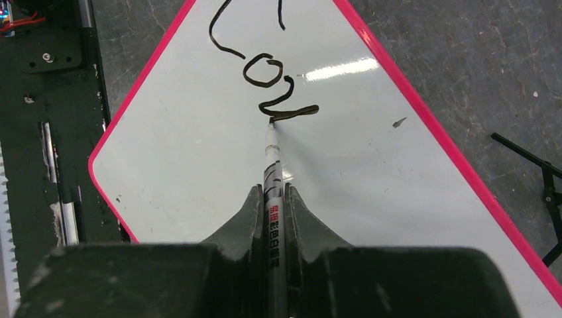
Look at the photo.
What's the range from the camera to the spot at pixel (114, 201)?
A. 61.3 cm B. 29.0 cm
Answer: B
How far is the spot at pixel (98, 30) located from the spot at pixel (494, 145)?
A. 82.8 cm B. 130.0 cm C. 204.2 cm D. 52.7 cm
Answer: D
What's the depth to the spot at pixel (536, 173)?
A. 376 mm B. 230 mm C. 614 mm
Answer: A
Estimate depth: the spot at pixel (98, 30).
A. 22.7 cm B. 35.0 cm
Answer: B
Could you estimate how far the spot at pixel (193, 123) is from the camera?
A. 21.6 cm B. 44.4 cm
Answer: A
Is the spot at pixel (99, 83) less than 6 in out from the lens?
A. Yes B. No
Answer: B
